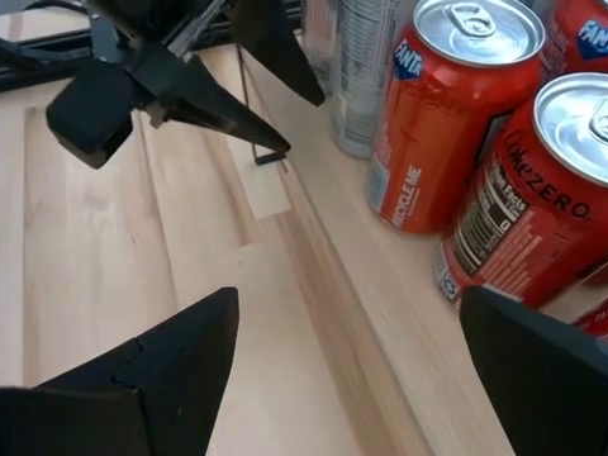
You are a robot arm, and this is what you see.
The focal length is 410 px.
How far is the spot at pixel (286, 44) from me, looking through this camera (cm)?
24.4 cm

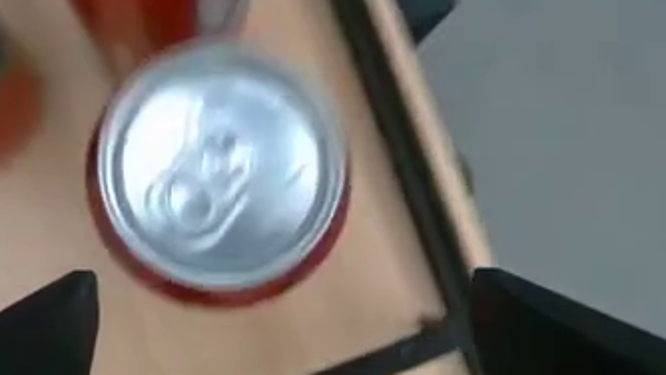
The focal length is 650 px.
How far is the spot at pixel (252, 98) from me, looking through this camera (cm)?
14.9 cm

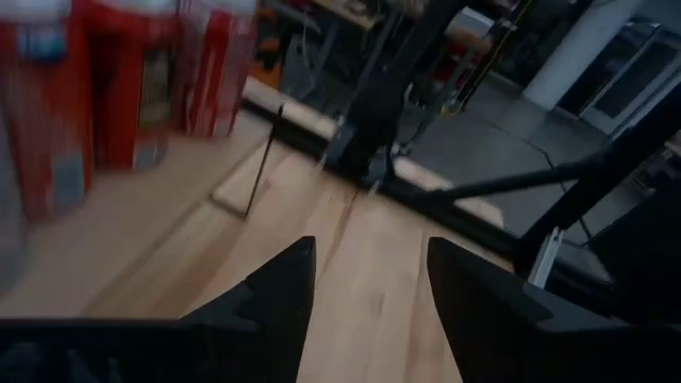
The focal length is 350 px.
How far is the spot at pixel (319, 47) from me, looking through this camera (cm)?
319.5 cm

